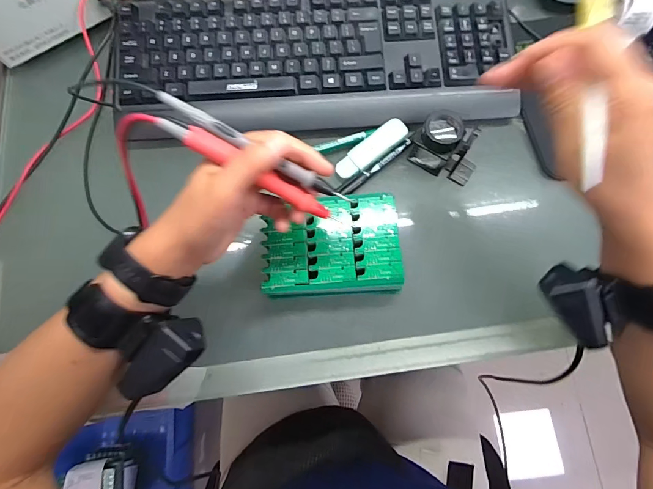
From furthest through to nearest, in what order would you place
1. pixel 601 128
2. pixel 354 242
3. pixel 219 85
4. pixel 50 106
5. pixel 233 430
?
pixel 233 430 → pixel 50 106 → pixel 219 85 → pixel 354 242 → pixel 601 128

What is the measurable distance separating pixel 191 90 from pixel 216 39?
2.54 inches

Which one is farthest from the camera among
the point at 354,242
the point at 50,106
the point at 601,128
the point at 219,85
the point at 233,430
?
the point at 233,430

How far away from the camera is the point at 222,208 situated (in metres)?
0.235

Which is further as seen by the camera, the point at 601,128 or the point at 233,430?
the point at 233,430

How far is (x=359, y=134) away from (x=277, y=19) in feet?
0.510

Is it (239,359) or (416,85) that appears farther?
(416,85)

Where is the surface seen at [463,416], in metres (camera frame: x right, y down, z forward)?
(0.230, 0.289, 0.596)

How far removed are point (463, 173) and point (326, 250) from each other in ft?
0.577

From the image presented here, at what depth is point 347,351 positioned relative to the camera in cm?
34.7

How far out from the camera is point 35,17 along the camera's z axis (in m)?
0.385

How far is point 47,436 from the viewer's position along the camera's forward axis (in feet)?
0.824

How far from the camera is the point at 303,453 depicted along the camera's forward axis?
41.3cm

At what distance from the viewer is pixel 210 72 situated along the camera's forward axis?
0.380 meters

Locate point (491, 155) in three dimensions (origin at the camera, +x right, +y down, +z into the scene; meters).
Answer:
(0.184, -0.099, 0.395)

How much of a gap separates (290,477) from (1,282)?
1.195ft

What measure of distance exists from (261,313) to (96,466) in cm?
83.2

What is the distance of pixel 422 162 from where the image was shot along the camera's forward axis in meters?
0.391

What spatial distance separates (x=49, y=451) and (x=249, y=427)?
0.367 meters

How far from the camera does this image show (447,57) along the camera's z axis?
1.263ft

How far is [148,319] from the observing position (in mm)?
260

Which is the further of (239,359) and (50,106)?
(50,106)

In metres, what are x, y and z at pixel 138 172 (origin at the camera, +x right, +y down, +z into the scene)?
(-0.203, -0.078, 0.383)
